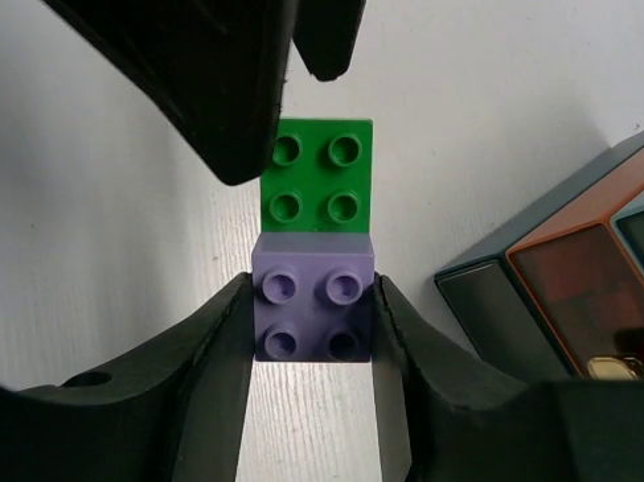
camera depth of the surface at (27,227) (mm): 291
camera range to the surface at (167,32) (mm): 93
the surface at (42,283) distance to camera (mm): 287
measured distance the surface at (167,32) to the surface at (267,428) (mm): 259
the surface at (61,38) range from camera (mm): 321
distance from camera to the surface at (462,243) (mm): 376
